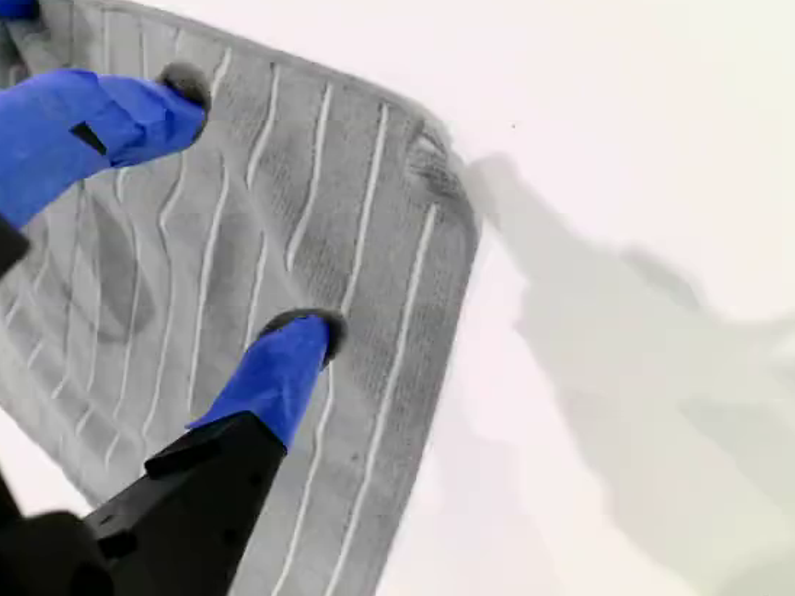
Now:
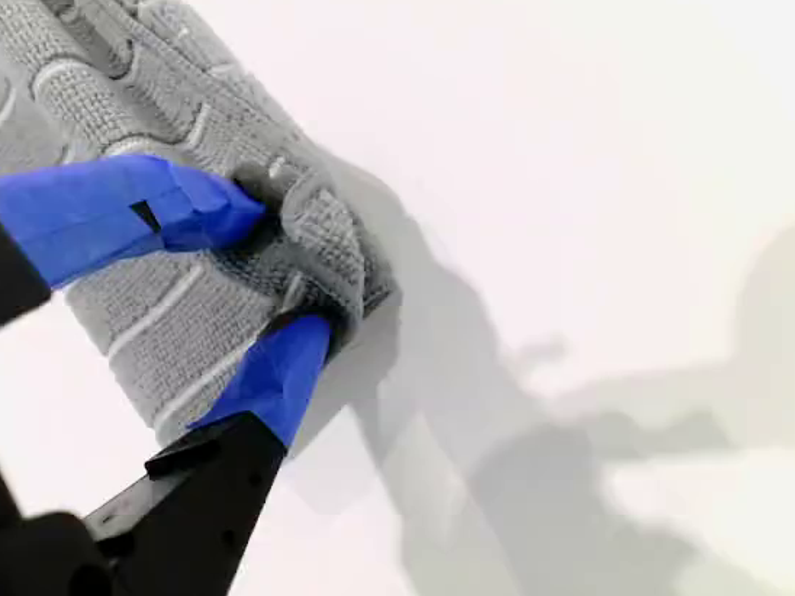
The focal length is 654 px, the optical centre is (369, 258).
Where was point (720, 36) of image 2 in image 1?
[588, 219]
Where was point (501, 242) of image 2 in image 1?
[510, 373]
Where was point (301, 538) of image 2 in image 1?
out of view
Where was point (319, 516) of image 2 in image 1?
out of view
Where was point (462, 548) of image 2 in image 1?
out of view
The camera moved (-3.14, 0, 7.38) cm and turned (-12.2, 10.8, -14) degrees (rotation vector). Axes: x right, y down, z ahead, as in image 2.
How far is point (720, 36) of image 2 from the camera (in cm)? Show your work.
Same point in image 1: (588, 219)
Lens distortion: small
Without the rotation = (588, 219) rotated by (12.2, -10.8, 14) degrees = (482, 121)
Disparity in x = 482 − 720 = -238 px
Pixels from centre = 482 − 369 = 113 px
Depth = (focal length × move right − pixels from centre × move ahead) / disparity = (654 × (-3.14) − 113 × 7.38) / (-238) = (-2053.56 − 833.94) / (-238) = -2887.5 / (-238) = 12.1 cm
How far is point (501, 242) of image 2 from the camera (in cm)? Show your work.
Same point in image 1: (510, 373)
Lens distortion: small
Without the rotation = (510, 373) rotated by (12.2, -10.8, 14) degrees = (370, 247)
Disparity in x = 370 − 501 = -131 px
Pixels from centre = 370 − 369 = 1 px
Depth = (focal length × move right − pixels from centre × move ahead) / disparity = (654 × (-3.14) − 1 × 7.38) / (-131) = (-2053.56 − 7.38) / (-131) = -2060.94 / (-131) = 15.7 cm
